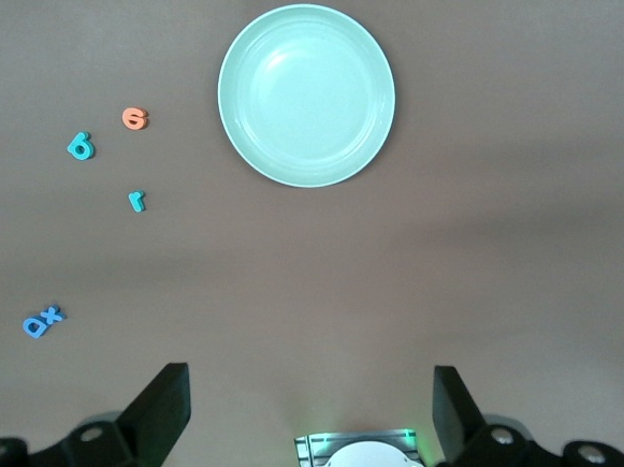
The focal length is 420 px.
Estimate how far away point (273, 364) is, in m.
0.624
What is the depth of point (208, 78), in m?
0.482
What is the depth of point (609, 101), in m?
0.487
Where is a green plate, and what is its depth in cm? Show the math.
Position in the image: (306, 95)
Opposite edges: (306, 4), (306, 187)
Size in the image = 187 - 4 = 183 px
True size ≈ 19.8 cm
Distance = focal length * true size / size in the image = 420 * 19.8 / 183 = 45.4 cm
